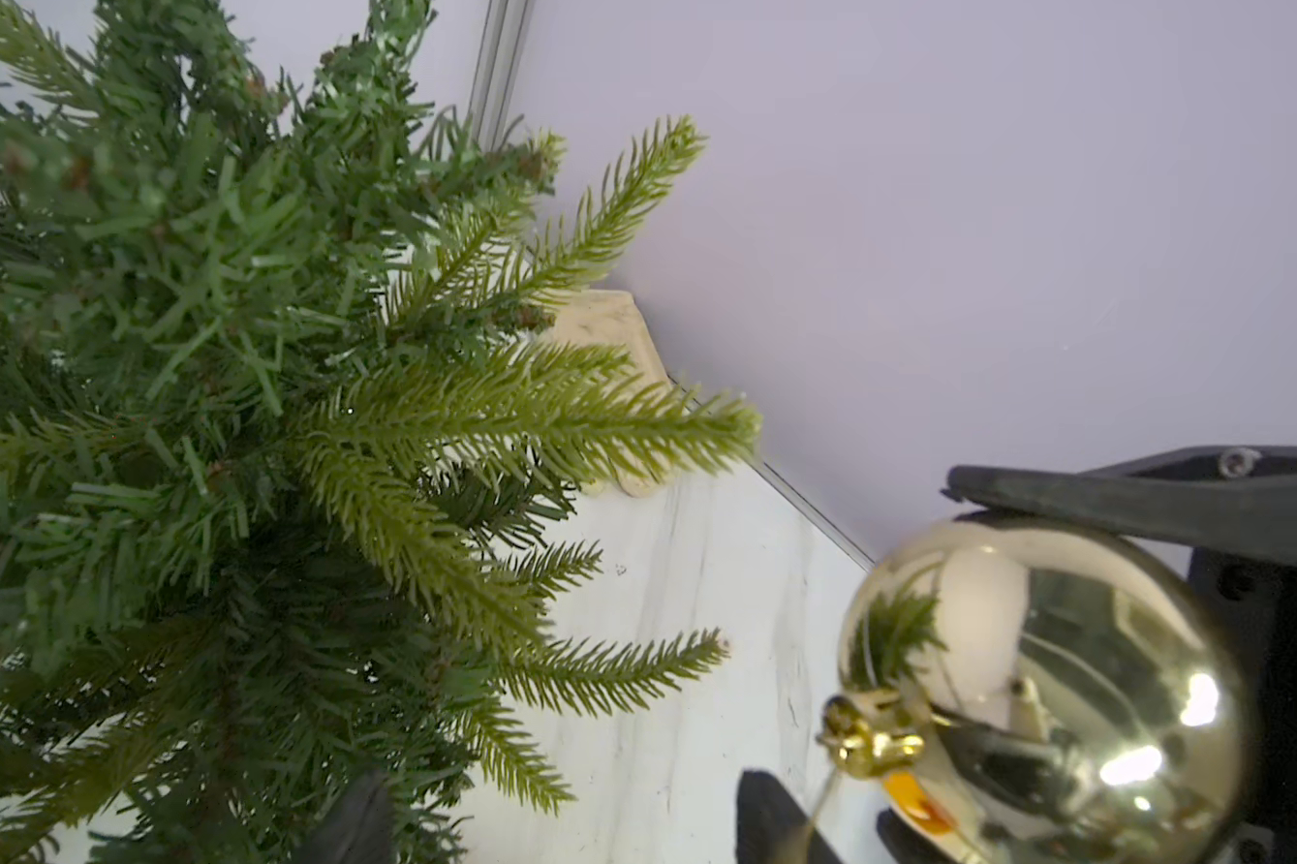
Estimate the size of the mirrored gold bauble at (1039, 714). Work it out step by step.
True size ≈ 5.4 cm
Edge pixels: (931, 844), (1164, 565)
Size in the image = √((1164 - 931)² + (844 - 565)²) = 363 px
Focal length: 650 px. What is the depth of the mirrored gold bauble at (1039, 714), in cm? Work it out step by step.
Distance from the camera = focal length × true size / size in the image = 650 × 5.4 / 363 = 9.7 cm
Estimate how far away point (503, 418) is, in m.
0.143
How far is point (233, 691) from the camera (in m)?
0.189
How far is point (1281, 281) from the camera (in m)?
0.417
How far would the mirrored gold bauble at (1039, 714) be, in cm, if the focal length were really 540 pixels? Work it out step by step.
Distance from the camera = focal length × true size / size in the image = 540 × 5.4 / 363 = 8.0 cm
